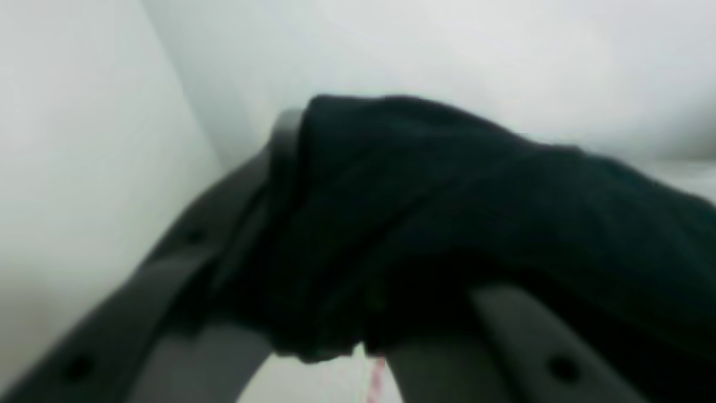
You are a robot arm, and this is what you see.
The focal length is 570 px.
viewer distance to the spot at x=184, y=175 (millimeters) = 682
distance from camera to the spot at x=255, y=233 (millimeters) = 92
range to the spot at x=84, y=69 (millimeters) = 536
the spot at x=497, y=16 distance to camera (millimeters) = 562
far object the spot at x=64, y=95 vs the spot at x=130, y=351 = spot at x=64, y=95
camera range to the spot at x=383, y=15 (millimeters) = 582
real distance the spot at x=64, y=95 to the spot at x=184, y=175 (millimeters) = 189
